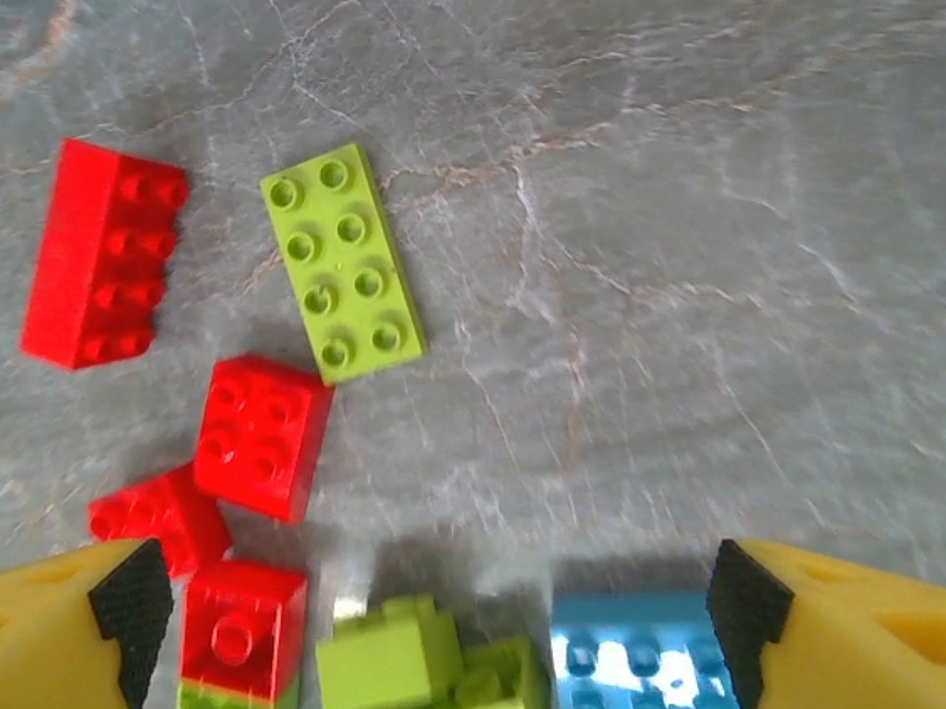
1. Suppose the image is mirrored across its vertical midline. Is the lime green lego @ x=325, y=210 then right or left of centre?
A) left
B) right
B) right
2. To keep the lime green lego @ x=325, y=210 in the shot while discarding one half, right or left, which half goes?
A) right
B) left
A) right
